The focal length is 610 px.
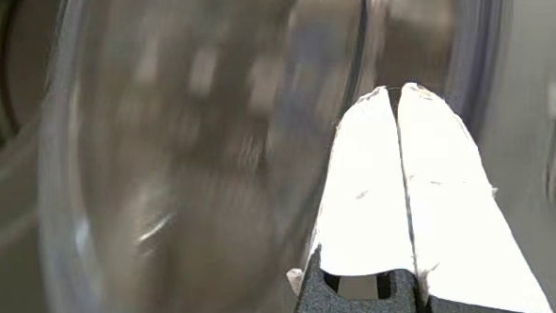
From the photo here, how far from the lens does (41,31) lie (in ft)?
4.350

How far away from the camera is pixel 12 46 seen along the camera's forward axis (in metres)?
1.336

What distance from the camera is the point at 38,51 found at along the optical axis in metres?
1.332

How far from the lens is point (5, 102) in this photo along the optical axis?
1.340 meters
